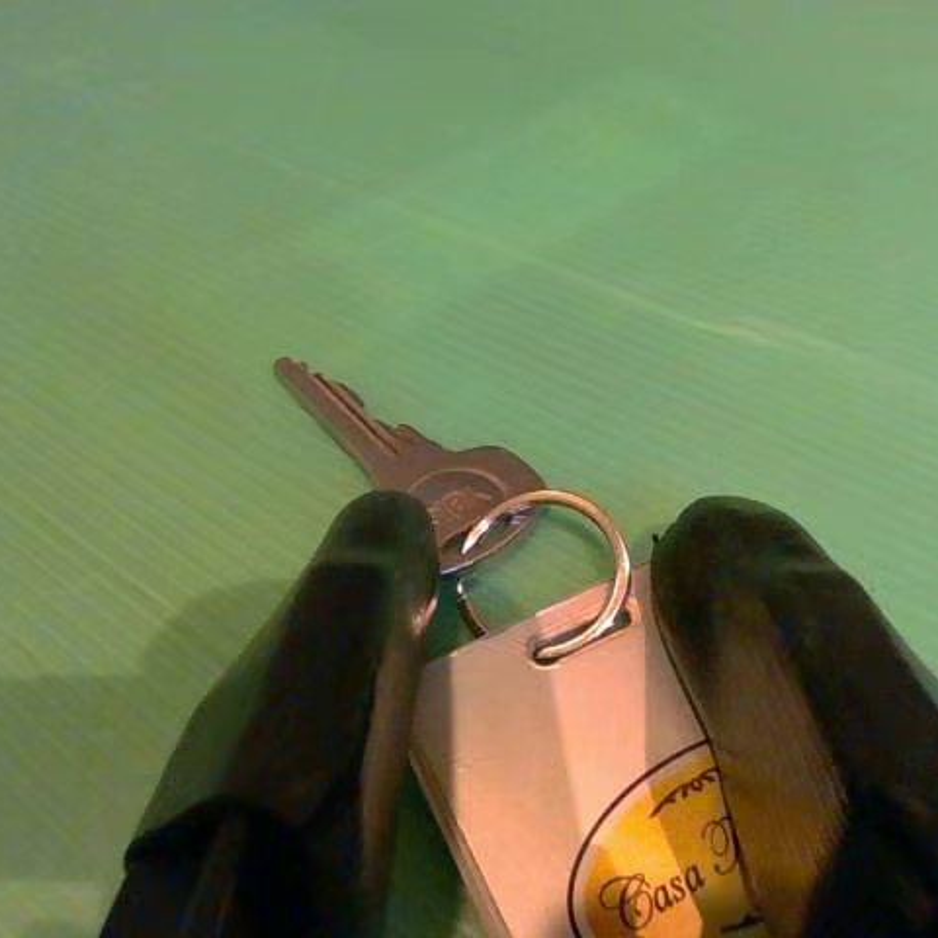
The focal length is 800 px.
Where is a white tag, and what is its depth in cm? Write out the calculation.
Location: (569, 772)
Edges: (447, 839), (707, 749)
Size in the image = √((707 - 447)² + (839 - 749)²) = 275 px
True size ≈ 3.2 cm
Distance from the camera = focal length × true size / size in the image = 800 × 3.2 / 275 = 9.3 cm
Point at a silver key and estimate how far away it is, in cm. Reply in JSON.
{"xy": [460, 483], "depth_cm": 12.6}
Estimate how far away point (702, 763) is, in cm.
9.2
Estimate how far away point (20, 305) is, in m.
0.165
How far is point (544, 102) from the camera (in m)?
0.201
